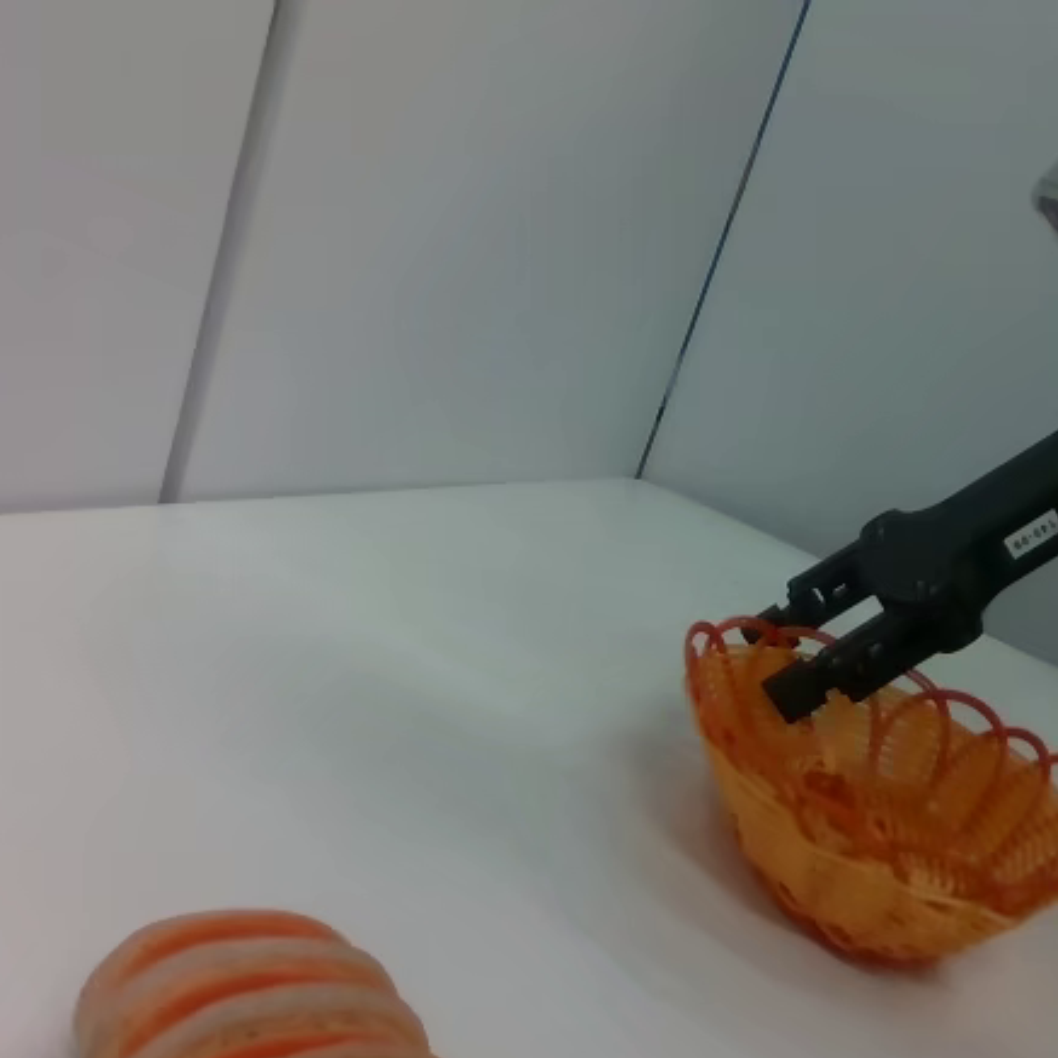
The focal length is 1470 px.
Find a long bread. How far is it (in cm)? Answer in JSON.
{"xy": [272, 1054], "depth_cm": 24.5}
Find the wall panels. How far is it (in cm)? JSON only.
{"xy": [492, 216], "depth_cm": 70.4}
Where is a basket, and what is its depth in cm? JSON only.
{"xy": [904, 809], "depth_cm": 48.9}
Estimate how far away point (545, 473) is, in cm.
84.7
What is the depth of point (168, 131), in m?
0.528
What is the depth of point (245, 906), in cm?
34.9
